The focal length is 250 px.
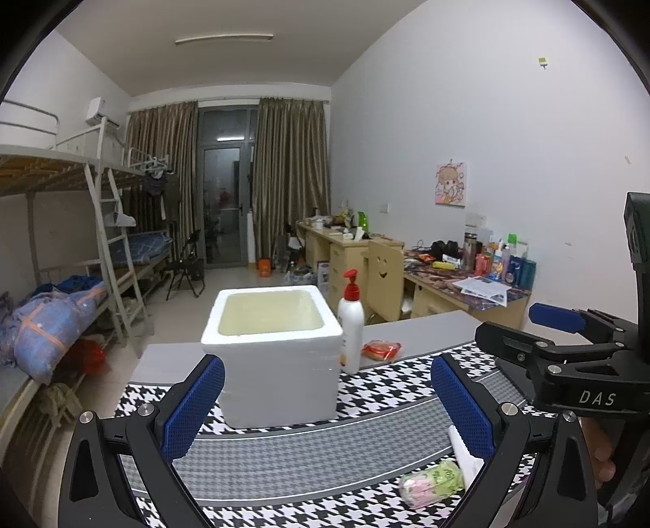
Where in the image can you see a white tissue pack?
[463, 451]

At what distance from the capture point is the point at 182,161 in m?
2.94

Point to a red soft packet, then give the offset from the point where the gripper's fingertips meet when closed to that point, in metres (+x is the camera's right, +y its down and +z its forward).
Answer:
(381, 350), offset (0.114, 0.108, 0.374)

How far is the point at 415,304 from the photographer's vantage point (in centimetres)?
115.4

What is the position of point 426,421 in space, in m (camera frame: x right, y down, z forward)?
(0.160, 0.224, 0.337)

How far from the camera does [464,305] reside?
823 mm

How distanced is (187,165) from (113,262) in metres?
1.79

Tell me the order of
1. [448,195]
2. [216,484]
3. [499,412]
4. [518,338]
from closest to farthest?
[499,412] < [518,338] < [216,484] < [448,195]

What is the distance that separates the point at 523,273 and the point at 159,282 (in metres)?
3.94

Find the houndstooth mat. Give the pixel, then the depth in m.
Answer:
(293, 459), 0.275 m

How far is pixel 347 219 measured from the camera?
2958mm

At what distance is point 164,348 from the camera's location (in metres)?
0.49

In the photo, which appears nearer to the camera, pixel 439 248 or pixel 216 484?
pixel 216 484

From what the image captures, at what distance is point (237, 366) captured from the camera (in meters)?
0.28

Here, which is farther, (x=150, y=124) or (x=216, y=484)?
(x=150, y=124)

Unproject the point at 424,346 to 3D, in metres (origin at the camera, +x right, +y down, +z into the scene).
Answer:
(0.233, 0.153, 0.554)

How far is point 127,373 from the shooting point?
1261mm

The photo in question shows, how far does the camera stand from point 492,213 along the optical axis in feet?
3.93

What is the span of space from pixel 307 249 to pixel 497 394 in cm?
289.8

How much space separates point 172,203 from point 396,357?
139.40 inches

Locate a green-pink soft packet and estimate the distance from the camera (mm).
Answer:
(431, 483), 207 mm

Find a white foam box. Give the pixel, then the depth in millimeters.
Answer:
(276, 349), 283 millimeters
